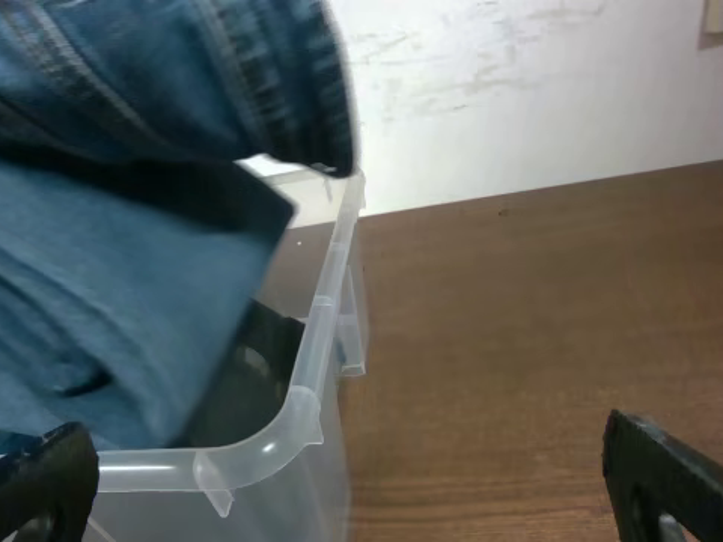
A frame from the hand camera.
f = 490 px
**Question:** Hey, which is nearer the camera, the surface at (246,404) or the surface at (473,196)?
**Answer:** the surface at (246,404)

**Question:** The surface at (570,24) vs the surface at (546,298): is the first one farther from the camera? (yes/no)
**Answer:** yes

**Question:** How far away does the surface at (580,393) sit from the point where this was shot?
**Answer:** about 328 mm

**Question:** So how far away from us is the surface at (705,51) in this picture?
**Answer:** about 536 mm

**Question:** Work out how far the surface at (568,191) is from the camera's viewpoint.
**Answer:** about 596 mm

